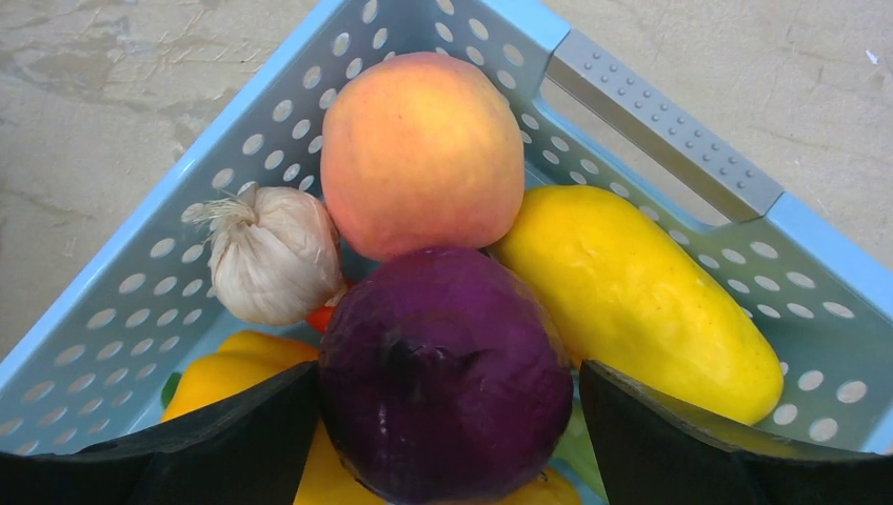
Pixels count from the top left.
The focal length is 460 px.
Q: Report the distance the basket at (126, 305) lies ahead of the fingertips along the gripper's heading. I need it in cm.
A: 1.9 centimeters.
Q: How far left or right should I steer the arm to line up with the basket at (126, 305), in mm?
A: 107 millimeters to the left.
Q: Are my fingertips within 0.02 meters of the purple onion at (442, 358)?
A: No.
